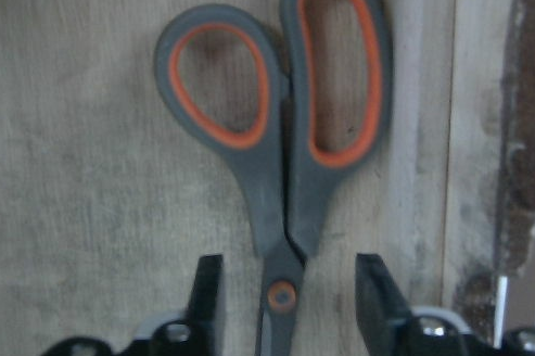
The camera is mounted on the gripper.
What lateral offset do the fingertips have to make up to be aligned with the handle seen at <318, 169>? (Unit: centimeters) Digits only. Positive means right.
1.2
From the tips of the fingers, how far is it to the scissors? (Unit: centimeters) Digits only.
3.1
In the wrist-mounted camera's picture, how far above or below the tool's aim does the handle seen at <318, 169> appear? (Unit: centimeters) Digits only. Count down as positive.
-3.2
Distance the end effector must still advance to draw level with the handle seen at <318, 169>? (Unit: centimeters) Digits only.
2.5
